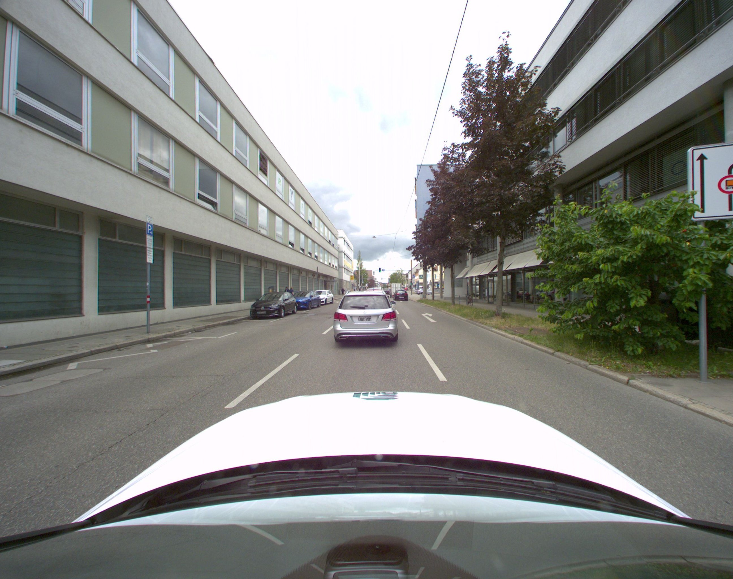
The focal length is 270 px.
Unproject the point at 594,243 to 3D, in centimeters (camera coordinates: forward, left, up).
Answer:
(642, -522, 102)

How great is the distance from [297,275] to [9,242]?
1001 inches

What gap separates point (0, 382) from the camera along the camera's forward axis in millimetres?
4886

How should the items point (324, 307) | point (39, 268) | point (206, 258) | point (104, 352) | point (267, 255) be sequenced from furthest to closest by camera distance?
1. point (324, 307)
2. point (267, 255)
3. point (206, 258)
4. point (39, 268)
5. point (104, 352)

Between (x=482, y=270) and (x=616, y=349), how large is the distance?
66.9 feet

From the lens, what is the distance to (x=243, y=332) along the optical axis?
10.3m

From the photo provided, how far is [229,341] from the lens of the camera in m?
8.32

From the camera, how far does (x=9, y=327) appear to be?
23.9ft

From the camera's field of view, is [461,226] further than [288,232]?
No

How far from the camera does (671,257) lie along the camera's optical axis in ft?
14.6

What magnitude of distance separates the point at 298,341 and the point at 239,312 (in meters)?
11.4

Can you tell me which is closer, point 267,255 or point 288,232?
point 267,255

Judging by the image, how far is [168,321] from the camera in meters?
12.7

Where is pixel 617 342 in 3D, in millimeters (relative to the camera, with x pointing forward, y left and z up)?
(5696, -5102, -1114)

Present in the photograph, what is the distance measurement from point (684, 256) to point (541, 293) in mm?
2703

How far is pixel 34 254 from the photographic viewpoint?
7849 mm

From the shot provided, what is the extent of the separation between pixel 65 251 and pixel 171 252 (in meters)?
4.38

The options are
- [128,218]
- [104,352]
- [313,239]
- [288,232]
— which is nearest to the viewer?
[104,352]

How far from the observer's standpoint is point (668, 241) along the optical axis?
15.2ft

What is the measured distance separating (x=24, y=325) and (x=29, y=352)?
176 centimetres

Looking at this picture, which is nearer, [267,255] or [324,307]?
[267,255]

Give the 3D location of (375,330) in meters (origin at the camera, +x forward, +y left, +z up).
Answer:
(7.05, -0.11, -1.08)

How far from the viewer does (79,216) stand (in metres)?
9.16
